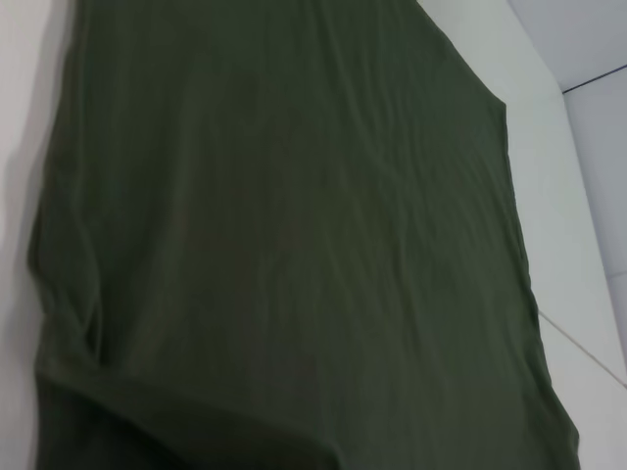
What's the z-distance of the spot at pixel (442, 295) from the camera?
About 0.445 m.

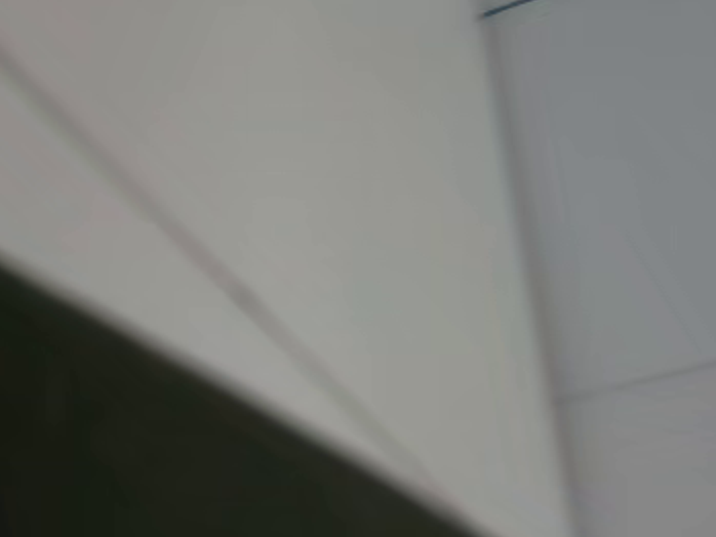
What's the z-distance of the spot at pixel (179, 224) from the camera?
About 0.402 m.

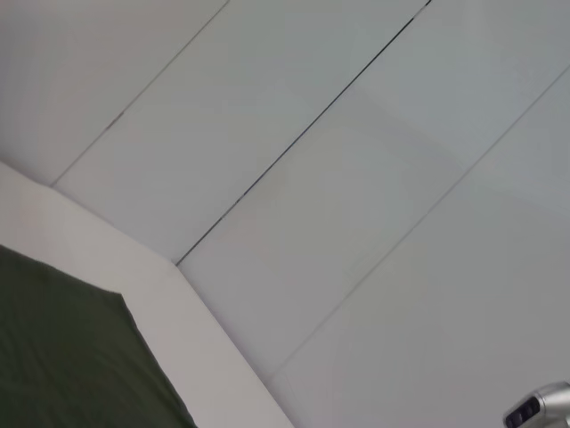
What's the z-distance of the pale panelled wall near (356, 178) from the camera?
About 1.193 m.

